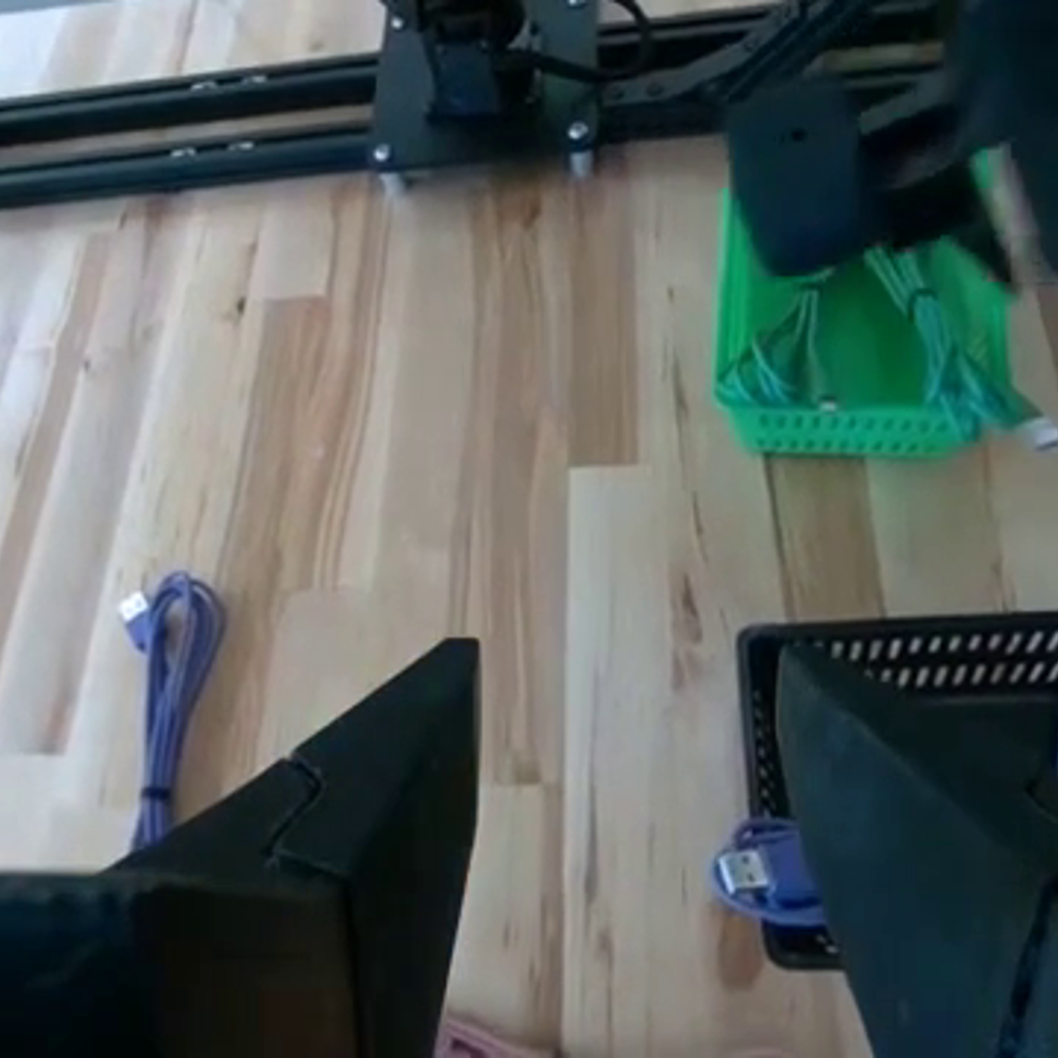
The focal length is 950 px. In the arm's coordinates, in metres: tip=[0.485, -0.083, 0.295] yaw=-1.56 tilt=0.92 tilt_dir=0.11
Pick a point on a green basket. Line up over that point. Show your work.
Green basket: at (877, 424)
Spot straight below the gripper: (676, 1001)
Gap right in the picture ≈ 0.096 m
Gap up in the picture ≈ 0.206 m
Picture right, in the arm's axes = (cos(yaw), sin(yaw)) = (cos(-1.56), sin(-1.56)) = (0.011, -1.000)
Picture up, in the arm's axes = (-sin(yaw), cos(yaw)) = (1.000, 0.011)
Move = gap right * picture right + gap up * picture up = 0.096 * (0.011, -1.000) + 0.206 * (1.000, 0.011) = (0.207, -0.094) m
Goal = tip + move = (0.485, -0.083) + (0.207, -0.094) = (0.692, -0.177) m
Distance to move = sqrt(0.207^2 + (-0.094)^2) = 0.227 m
Lined up to begin with (within 0.02 m)? 0.227 >= 0.02, so no
